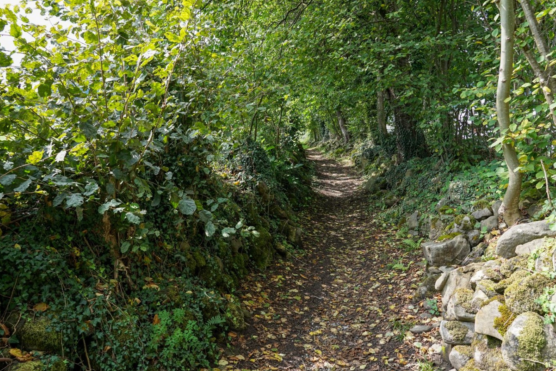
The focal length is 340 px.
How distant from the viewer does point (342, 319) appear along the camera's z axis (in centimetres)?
507

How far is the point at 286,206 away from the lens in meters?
8.49

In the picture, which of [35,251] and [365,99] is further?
[365,99]

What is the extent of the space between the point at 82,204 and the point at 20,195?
52 centimetres

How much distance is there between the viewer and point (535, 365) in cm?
283

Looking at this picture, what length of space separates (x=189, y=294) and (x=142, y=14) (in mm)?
3476

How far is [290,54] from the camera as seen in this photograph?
26.6 ft

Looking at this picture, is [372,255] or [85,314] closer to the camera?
[85,314]

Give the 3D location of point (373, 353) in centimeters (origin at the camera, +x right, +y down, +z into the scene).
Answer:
(118, 209, 423)

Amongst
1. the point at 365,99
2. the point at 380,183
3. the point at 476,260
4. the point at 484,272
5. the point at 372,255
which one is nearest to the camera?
the point at 484,272

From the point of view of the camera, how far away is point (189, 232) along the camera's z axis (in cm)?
509

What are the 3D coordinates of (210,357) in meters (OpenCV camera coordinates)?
(-0.77, 1.97, 3.95)

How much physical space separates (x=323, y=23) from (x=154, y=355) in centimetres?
764

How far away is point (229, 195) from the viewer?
20.5 feet

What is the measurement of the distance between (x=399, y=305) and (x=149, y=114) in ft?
14.3

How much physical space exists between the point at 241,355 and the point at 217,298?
2.54 ft

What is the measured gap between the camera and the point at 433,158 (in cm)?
914

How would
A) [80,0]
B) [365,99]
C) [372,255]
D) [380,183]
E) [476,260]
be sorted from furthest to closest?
[365,99], [380,183], [372,255], [476,260], [80,0]

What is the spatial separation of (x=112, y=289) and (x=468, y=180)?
6.37 metres

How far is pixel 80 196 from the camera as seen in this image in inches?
111

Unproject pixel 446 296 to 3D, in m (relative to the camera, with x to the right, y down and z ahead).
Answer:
(2.21, 1.45, 4.43)

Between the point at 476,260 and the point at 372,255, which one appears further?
the point at 372,255

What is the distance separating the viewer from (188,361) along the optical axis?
3633mm
